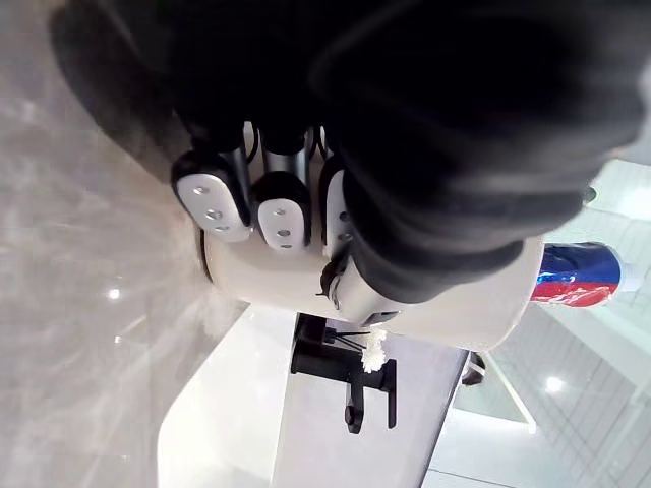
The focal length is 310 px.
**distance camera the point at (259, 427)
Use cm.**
44.4

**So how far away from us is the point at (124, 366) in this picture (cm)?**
12.2

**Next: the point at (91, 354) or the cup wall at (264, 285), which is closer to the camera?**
point at (91, 354)

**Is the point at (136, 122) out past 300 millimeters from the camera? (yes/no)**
No

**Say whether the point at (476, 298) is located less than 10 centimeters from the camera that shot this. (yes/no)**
No

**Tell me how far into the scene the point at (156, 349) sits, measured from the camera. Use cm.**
14.0

